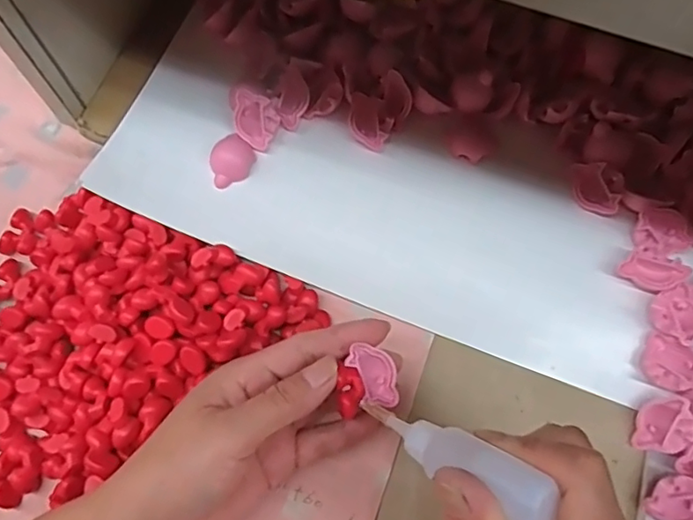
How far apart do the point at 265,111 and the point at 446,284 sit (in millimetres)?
162

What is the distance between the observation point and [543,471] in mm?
206

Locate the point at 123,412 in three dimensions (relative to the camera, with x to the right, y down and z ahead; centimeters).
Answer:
(-12.2, 8.3, 30.5)

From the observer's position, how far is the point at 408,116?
377 mm

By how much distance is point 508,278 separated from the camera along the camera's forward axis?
0.364 m

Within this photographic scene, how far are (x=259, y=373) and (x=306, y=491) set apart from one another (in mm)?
92

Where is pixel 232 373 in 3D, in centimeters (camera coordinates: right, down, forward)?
(-5.6, 5.5, 27.4)

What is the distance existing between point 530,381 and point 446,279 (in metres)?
0.079

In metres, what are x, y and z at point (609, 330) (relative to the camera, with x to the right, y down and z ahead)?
(0.160, 0.043, 0.352)

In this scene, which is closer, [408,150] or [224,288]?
[224,288]

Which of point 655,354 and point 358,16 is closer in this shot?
point 655,354

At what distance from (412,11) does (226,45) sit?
0.417 feet

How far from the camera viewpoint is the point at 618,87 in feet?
1.259

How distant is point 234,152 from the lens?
0.366 metres

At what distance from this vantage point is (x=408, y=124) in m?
0.378

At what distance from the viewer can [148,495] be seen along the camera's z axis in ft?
0.779

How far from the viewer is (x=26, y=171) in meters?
0.380

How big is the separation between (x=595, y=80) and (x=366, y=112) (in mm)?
147

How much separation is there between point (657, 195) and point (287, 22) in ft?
0.873

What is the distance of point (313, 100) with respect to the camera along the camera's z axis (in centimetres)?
37.5
